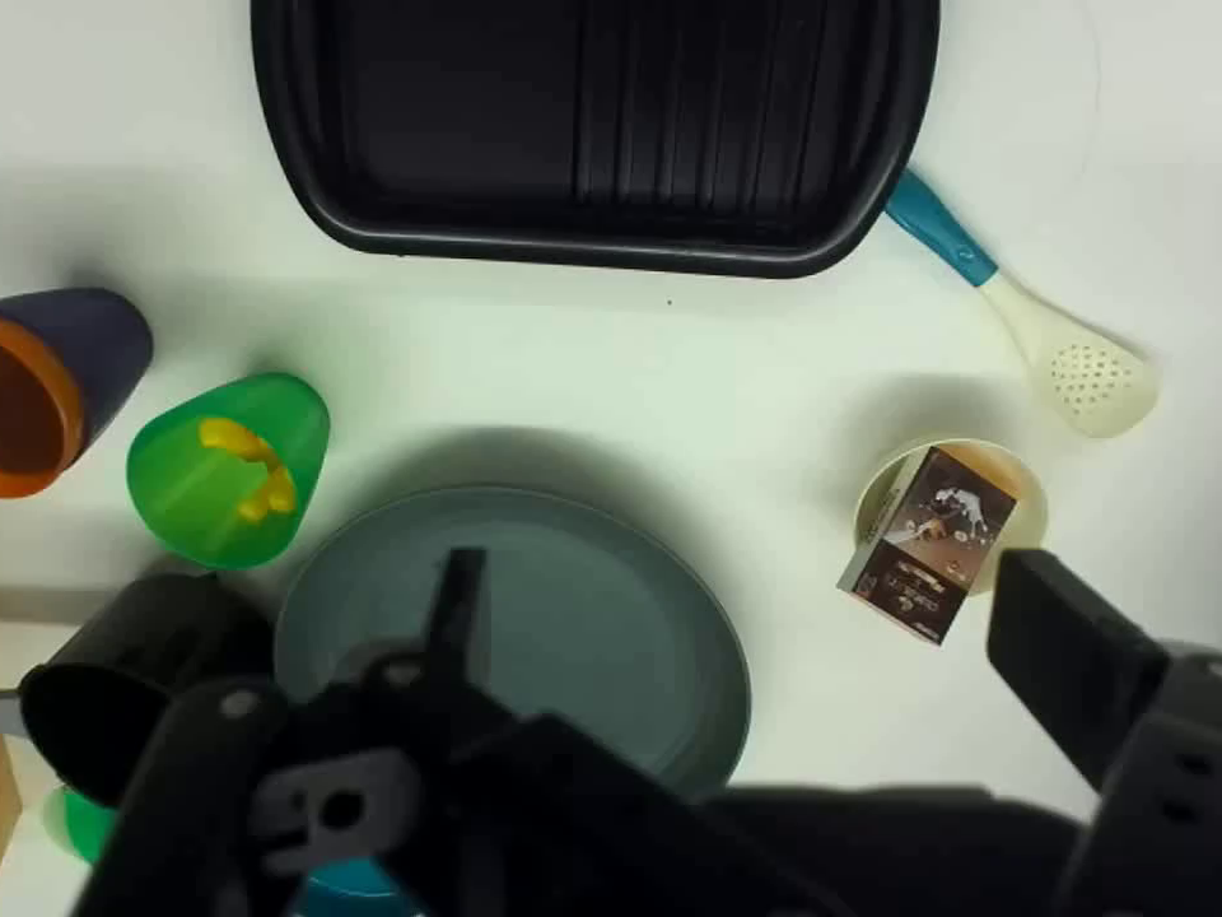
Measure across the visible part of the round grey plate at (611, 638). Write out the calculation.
Physical span: about 22.7 cm
Edge pixels: (306, 568), (747, 677)
Span in pixels = sqrt((747 - 306)^2 + (677 - 568)^2) = 454 px
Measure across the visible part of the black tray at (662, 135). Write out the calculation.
Physical span: about 25.2 cm
Edge pixels: (273, 138), (914, 138)
Span in pixels = 914 - 273 = 641 px
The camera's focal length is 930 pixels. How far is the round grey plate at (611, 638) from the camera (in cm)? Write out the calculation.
Depth = focal length * physical span / span in pixels = 930 * 22.7 / 454 = 46.5 cm
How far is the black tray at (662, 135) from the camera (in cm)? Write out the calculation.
Depth = focal length * physical span / span in pixels = 930 * 25.2 / 641 = 36.6 cm
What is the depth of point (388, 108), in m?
0.390
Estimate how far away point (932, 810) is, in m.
0.094
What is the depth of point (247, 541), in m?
0.430
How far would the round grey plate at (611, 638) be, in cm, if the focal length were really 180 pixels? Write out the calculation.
Depth = focal length * physical span / span in pixels = 180 * 22.7 / 454 = 9.0 cm
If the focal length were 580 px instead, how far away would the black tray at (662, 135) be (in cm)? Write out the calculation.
Depth = focal length * physical span / span in pixels = 580 * 25.2 / 641 = 22.8 cm
